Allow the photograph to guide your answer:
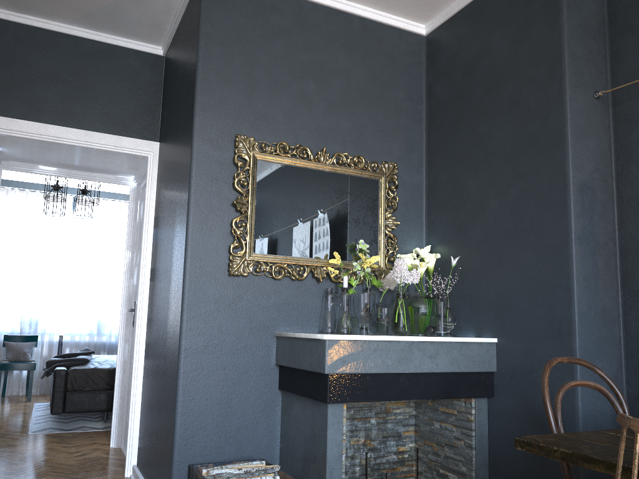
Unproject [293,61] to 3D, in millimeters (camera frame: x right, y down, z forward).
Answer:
(-151, -1094, 3237)

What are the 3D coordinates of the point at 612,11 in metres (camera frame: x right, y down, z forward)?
(1.46, -1.18, 2.76)

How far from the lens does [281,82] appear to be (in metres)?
3.18

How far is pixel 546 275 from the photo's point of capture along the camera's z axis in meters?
2.62

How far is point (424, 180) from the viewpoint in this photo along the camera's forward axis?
11.7 feet

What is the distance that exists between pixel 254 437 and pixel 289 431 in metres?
0.19

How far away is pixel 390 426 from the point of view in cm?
318

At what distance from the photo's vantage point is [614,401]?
1.97 meters

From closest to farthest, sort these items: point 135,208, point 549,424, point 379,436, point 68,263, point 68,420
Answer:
point 549,424 < point 379,436 < point 135,208 < point 68,420 < point 68,263

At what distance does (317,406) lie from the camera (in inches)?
101

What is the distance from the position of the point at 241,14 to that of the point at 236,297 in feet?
5.22

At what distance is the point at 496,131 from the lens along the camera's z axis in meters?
3.01

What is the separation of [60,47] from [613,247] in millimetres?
3622

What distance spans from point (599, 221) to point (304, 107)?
169 cm

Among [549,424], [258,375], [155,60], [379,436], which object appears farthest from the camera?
[155,60]

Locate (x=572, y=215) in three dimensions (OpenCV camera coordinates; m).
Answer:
(1.15, -0.15, 2.52)

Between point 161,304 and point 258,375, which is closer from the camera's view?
point 258,375

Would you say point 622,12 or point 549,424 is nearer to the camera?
point 549,424

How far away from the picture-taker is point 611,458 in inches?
49.4

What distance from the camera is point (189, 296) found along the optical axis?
111 inches

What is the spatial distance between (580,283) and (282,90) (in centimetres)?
188

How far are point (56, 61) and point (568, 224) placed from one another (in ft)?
11.0

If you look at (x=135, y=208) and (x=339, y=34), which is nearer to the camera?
(x=339, y=34)
